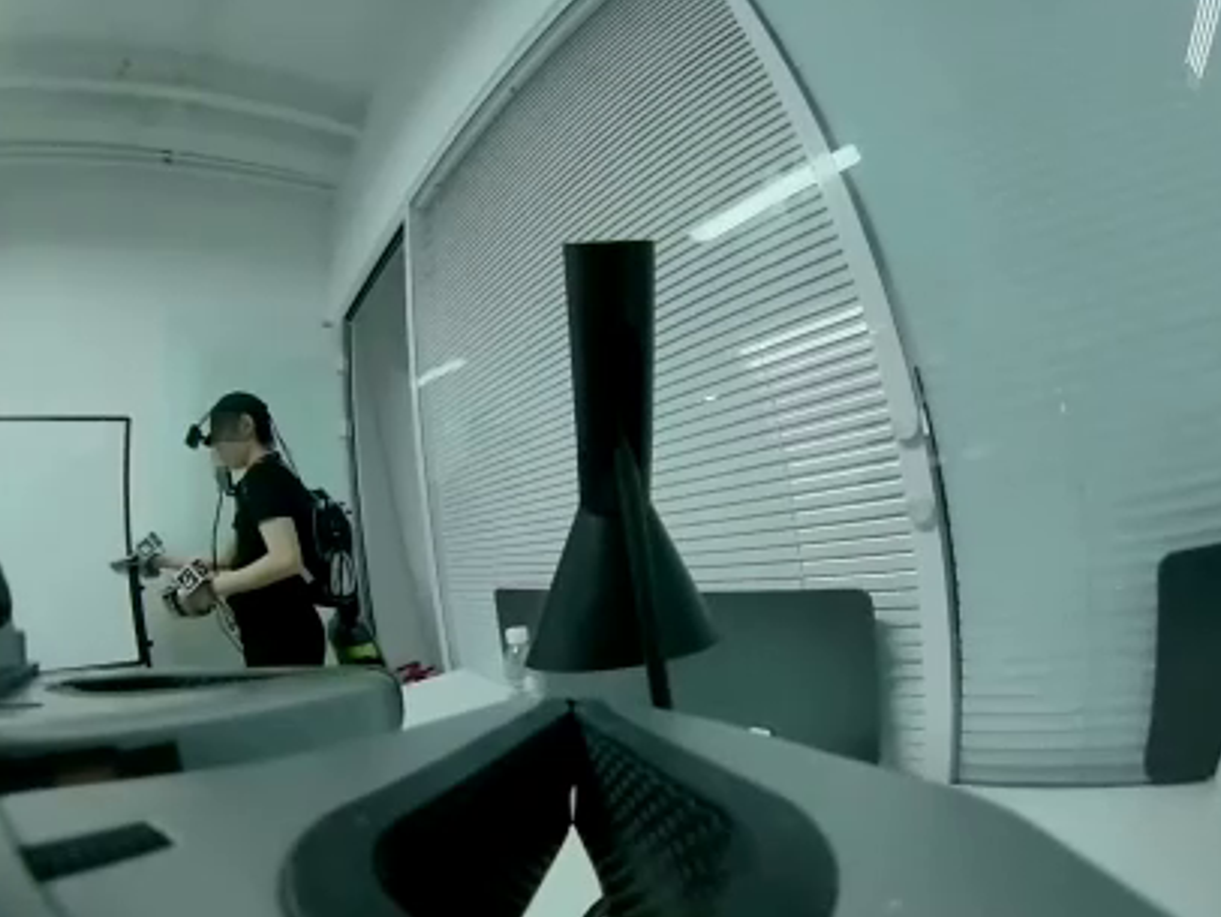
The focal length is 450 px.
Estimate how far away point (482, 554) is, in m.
1.13
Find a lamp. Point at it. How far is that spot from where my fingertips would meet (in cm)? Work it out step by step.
Where the fingertips would meet: pixel (559, 700), depth ≈ 10.7 cm
Lamp: pixel (624, 605), depth ≈ 25.1 cm
Forward = object depth − fingertip depth = 25.1 − 10.7 = 14.4 cm
Right of the fingertips ≈ 2.7 cm
Down from the fingertips ≈ 1.4 cm
Straight-line distance = √(forward² + right² + down²) = √(14.4² + 2.7² + 1.4²) = 14.7 cm
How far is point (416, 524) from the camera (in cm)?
202.6
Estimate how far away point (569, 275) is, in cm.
20.6
